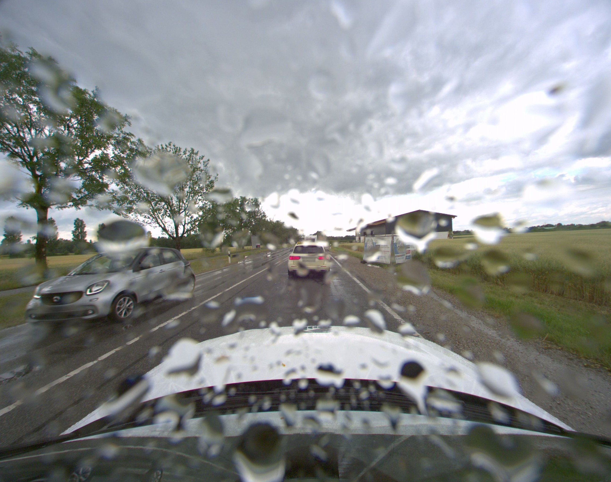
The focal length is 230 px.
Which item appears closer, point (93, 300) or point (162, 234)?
point (93, 300)

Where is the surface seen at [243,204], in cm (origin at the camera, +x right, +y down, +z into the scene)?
(-1581, -818, 5431)

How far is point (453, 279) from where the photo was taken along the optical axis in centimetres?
875

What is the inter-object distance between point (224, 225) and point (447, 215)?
69.5 metres

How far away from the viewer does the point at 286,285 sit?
792 centimetres

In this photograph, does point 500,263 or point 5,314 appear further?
point 500,263

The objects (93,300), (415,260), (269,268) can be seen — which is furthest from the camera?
(415,260)

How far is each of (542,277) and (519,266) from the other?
61 cm

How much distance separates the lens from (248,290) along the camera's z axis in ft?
23.9

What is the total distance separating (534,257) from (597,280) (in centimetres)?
232

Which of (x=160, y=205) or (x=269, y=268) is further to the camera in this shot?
(x=160, y=205)

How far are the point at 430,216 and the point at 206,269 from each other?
252 feet

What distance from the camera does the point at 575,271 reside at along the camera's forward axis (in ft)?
19.6

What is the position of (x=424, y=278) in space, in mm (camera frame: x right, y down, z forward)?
(4454, 1489, 8842)

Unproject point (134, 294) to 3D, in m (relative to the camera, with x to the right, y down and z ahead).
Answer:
(-3.92, 1.20, 5.11)

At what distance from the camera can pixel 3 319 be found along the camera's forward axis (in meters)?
5.54

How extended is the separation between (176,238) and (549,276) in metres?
32.6

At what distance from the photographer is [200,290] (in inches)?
300

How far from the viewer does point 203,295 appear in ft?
22.3

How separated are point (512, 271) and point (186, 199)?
2887 centimetres

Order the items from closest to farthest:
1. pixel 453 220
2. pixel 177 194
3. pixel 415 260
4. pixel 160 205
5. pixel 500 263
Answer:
pixel 500 263 < pixel 415 260 < pixel 160 205 < pixel 177 194 < pixel 453 220

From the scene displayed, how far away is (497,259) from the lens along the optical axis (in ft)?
27.9

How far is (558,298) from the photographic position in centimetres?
603
